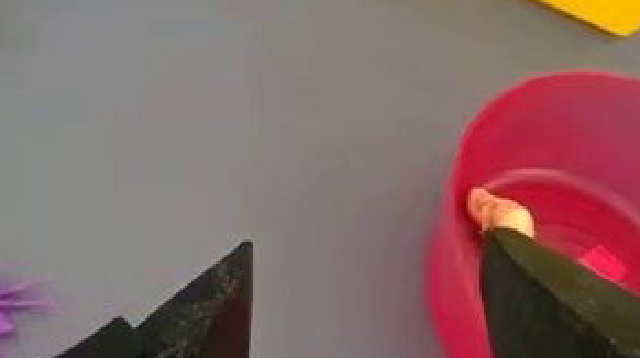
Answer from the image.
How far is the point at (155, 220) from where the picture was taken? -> 21.3 centimetres
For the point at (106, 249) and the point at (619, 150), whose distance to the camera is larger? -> the point at (619, 150)
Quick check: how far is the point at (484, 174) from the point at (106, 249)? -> 12.4 centimetres
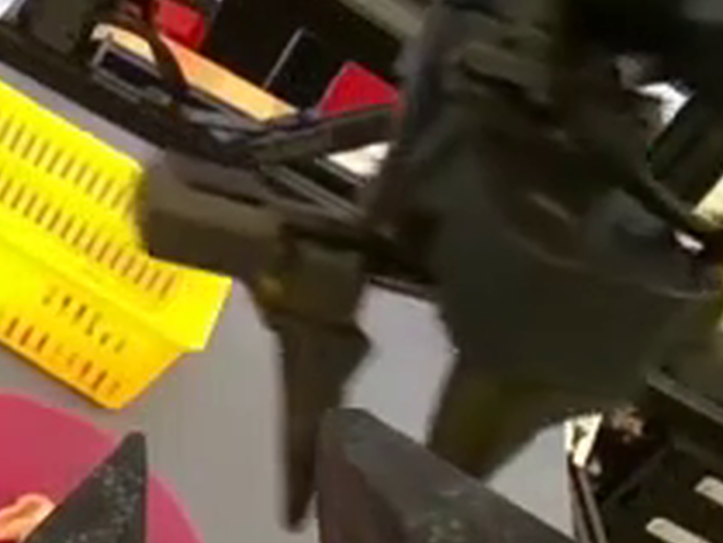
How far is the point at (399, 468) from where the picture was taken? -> 8.9 centimetres
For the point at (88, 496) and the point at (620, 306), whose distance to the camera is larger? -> the point at (620, 306)
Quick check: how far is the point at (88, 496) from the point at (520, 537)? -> 3.1 centimetres
